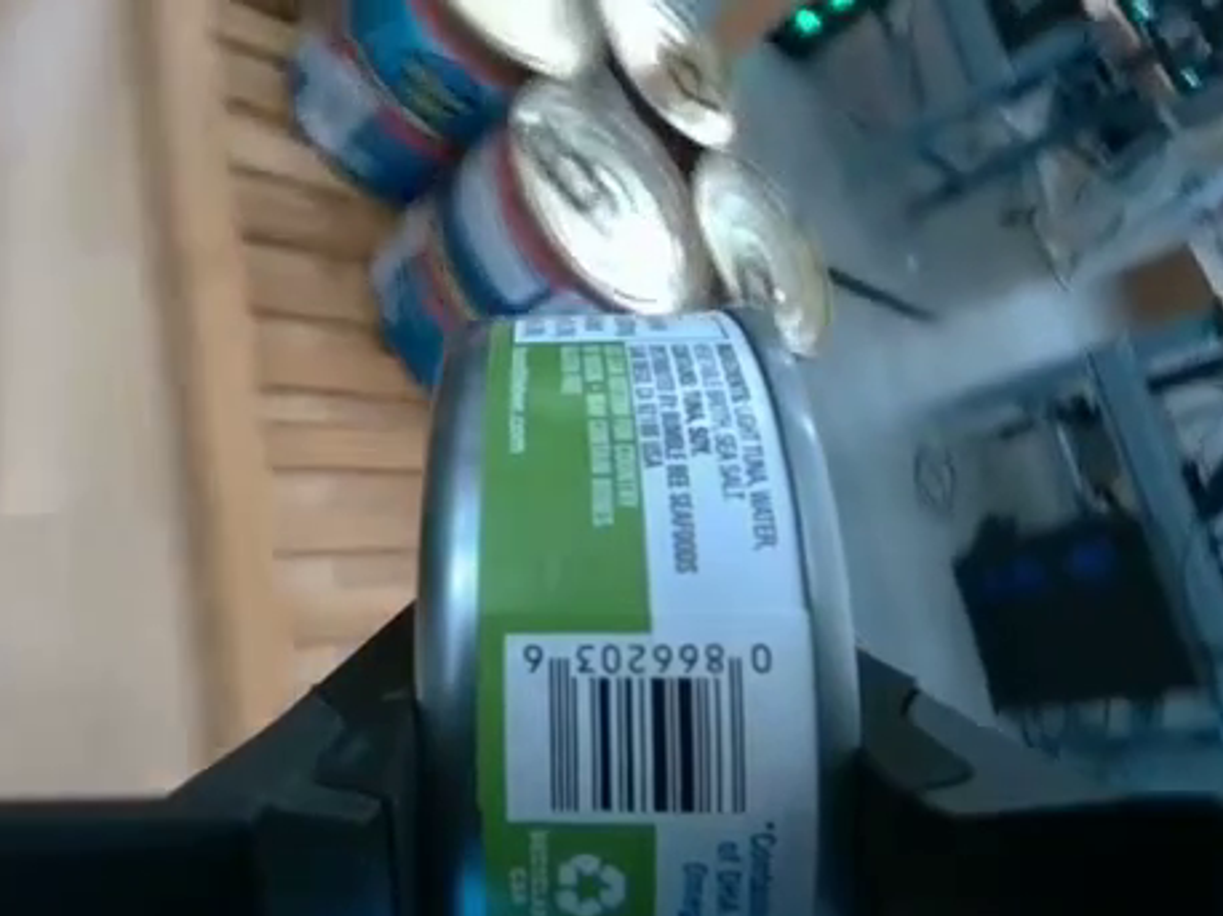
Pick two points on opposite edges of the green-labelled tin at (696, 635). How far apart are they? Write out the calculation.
Actual size: about 3.5 cm
Opposite edges: (417, 635), (853, 635)
Size in the image = 853 - 417 = 436 px
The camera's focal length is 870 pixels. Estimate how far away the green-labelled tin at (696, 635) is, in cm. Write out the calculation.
Depth = focal length * actual size / size in the image = 870 * 3.5 / 436 = 7.0 cm
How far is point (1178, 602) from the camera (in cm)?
205.9
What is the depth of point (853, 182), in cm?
282.3
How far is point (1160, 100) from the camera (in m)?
2.54
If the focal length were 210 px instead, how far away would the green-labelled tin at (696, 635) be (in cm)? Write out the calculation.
Depth = focal length * actual size / size in the image = 210 * 3.5 / 436 = 1.7 cm
